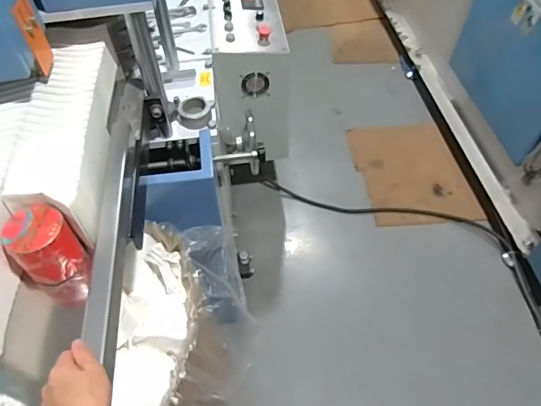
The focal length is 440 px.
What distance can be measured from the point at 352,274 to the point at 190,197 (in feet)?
2.732

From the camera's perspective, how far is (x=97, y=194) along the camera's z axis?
26.80 inches

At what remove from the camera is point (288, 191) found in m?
1.811

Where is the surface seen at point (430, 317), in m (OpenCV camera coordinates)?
(0.522, 0.377, 1.478)

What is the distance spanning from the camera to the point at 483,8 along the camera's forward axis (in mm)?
1599

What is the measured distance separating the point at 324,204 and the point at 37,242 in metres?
1.348

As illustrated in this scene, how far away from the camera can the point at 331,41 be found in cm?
248.8

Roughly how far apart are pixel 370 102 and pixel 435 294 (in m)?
0.994

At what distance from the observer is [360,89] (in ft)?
6.914

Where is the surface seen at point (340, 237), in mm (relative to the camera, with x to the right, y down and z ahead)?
(260, 131, 1665)

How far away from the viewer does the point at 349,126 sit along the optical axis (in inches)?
86.32

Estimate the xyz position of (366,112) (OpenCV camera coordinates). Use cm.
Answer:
(45.3, -43.3, 213.3)

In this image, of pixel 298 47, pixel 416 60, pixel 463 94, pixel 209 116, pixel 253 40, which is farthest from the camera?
pixel 298 47

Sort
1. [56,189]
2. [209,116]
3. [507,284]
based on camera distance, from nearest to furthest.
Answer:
[56,189] → [209,116] → [507,284]

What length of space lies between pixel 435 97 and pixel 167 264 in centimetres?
154.3

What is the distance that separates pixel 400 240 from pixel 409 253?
0.185 feet

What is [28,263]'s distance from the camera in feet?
1.961

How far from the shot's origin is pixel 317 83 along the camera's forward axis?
219.2 cm

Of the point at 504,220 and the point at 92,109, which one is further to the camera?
the point at 504,220

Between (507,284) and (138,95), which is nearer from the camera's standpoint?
(138,95)

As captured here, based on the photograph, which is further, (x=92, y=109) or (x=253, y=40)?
(x=253, y=40)

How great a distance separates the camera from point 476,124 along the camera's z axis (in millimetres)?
1803

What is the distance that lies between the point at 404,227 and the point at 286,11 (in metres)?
1.710
